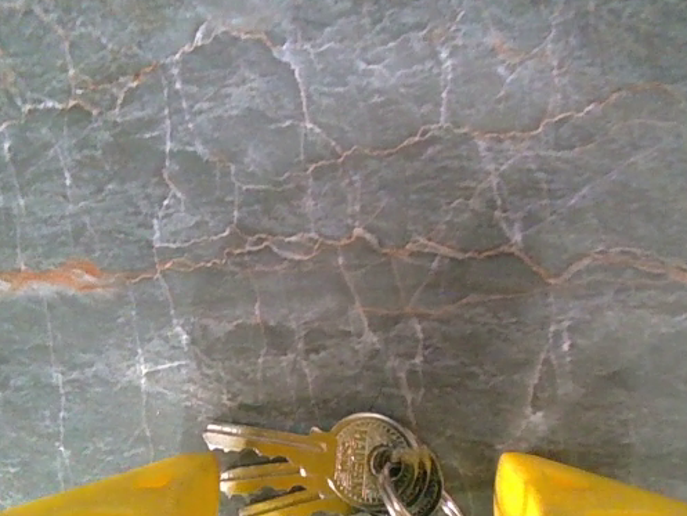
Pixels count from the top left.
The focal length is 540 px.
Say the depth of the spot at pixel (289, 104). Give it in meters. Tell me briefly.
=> Looking through the camera, the spot at pixel (289, 104) is about 0.094 meters away.
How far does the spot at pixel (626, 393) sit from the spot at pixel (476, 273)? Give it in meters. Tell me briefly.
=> From the spot at pixel (476, 273) to the spot at pixel (626, 393) it is 0.032 meters.
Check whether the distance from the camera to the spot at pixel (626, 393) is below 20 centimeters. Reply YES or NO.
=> YES
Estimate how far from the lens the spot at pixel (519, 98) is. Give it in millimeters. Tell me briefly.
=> The distance between the lens and the spot at pixel (519, 98) is 87 millimeters.
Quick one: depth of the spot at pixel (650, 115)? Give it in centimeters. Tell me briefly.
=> From where the picture was taken, the spot at pixel (650, 115) is about 8.3 centimeters away.
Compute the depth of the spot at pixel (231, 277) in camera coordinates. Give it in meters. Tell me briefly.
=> The spot at pixel (231, 277) is at a depth of 0.098 meters.
